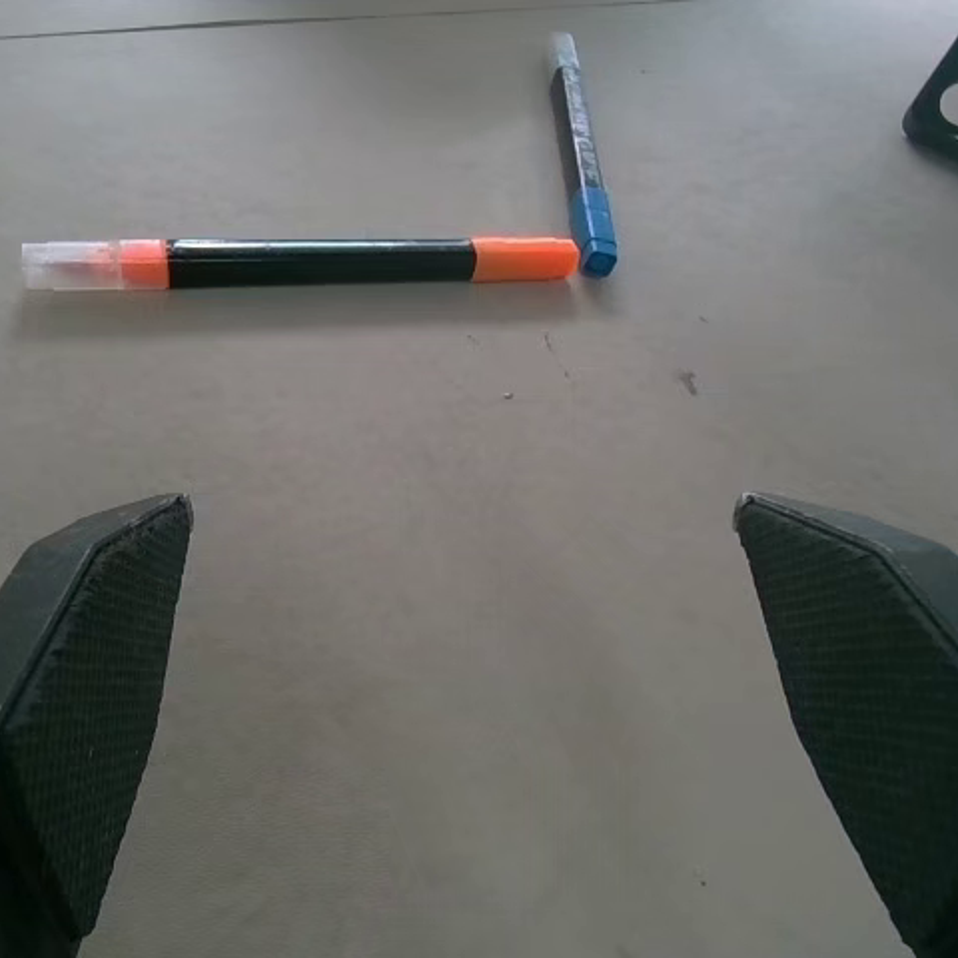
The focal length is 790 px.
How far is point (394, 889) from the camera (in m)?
0.116
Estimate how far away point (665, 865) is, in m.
0.122
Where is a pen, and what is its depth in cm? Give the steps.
Pixel: (112, 264)
Endpoints: (22, 265), (575, 261)
Size in the image = √((575 - 22)² + (265 - 261)²) = 553 px
Physical size ≈ 13.7 cm
Depth = focal length · physical size / size in the image = 790 · 13.7 / 553 = 19.6 cm
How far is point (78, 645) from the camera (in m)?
0.068
